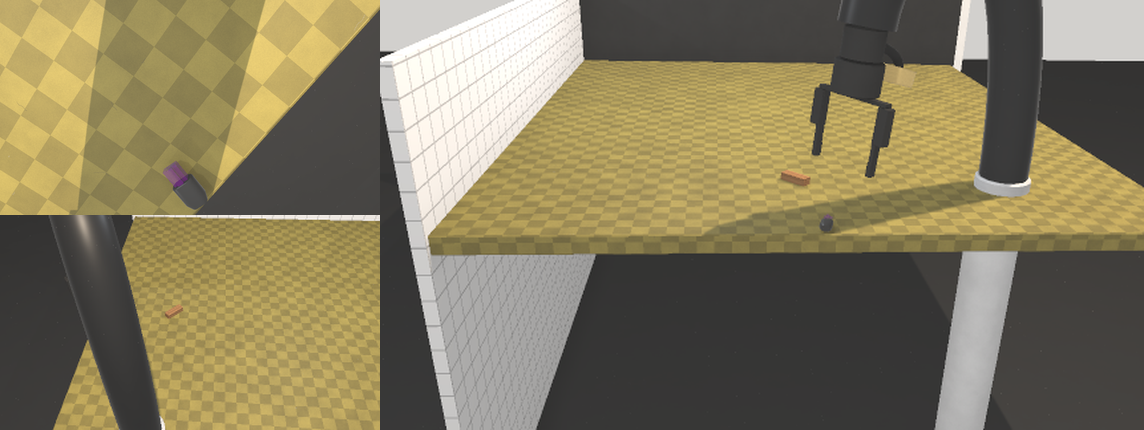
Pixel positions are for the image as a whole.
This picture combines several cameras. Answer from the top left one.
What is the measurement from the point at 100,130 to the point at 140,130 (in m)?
0.03

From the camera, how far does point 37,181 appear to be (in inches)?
8.60

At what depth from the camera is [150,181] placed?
21.4 centimetres

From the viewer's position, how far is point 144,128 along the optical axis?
8.04 inches

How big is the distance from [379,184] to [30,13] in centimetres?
103.3

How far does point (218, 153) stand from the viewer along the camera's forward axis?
207mm

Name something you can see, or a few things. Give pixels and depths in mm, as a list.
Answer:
- plug (185, 186): 201 mm

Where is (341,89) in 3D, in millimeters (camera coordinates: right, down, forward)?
(437, -51, 811)

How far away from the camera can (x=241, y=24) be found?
0.606 ft

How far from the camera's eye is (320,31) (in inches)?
7.23

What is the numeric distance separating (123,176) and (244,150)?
0.09 meters

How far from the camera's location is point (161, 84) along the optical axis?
19.6 cm

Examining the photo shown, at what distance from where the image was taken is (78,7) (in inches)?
7.35

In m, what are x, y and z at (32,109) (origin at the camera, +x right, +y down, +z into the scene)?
(-0.113, 0.002, 0.204)

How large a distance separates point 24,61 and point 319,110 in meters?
0.80
